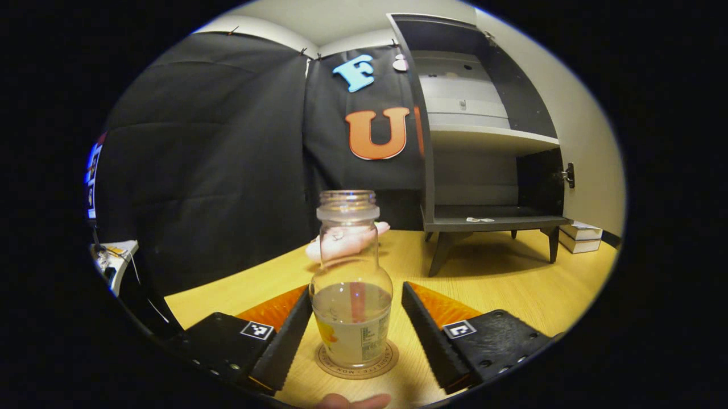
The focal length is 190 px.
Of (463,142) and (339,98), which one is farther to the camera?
(339,98)

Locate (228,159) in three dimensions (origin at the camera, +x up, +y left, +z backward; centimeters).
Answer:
(22.2, 56.8, -57.6)

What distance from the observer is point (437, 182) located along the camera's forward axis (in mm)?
525

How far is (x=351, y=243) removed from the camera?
10.5 cm

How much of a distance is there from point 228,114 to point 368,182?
0.750m

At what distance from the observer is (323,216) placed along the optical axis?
107mm

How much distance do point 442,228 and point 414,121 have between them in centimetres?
61.9

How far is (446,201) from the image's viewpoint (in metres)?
0.527

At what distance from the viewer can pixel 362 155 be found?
77.3 centimetres

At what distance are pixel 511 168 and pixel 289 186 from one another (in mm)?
913

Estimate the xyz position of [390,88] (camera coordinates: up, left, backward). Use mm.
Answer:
(680, -137, -719)

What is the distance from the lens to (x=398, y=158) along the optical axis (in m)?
0.720

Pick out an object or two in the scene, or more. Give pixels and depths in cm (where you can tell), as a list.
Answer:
- clear glass bottle [351,284]
- round coaster [385,363]
- pink plush toy [341,241]: 10.5 cm
- grey cabinet [489,142]: 30.7 cm

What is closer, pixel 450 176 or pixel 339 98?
pixel 450 176

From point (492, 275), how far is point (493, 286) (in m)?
0.049

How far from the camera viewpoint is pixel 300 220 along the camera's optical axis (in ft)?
2.755

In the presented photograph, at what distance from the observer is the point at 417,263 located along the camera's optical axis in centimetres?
42.2

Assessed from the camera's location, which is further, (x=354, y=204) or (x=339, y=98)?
(x=339, y=98)
